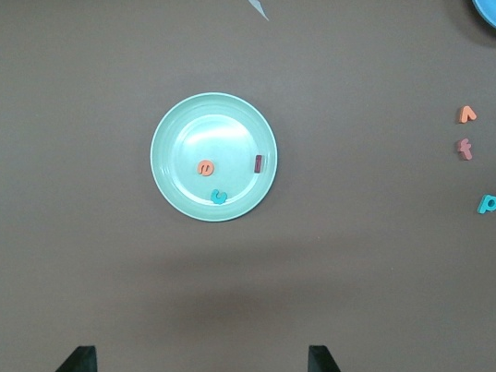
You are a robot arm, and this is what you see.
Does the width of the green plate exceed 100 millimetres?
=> Yes
